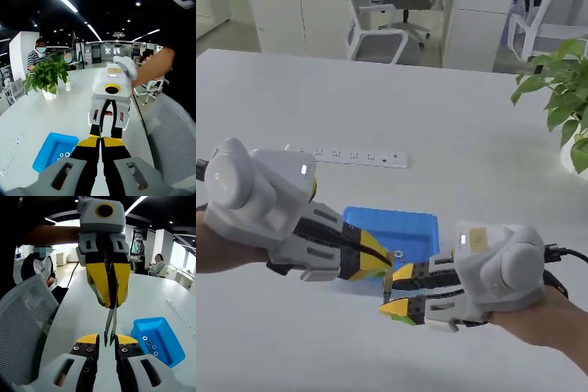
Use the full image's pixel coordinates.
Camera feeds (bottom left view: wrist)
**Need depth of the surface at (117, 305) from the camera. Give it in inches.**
About 3.2 in.

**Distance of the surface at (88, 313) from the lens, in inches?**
About 12.3 in.

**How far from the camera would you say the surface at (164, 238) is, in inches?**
About 97.2 in.

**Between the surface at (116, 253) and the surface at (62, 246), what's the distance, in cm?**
About 482.5 cm.

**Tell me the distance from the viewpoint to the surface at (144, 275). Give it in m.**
About 0.762 m.

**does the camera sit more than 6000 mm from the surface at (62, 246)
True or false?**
False.

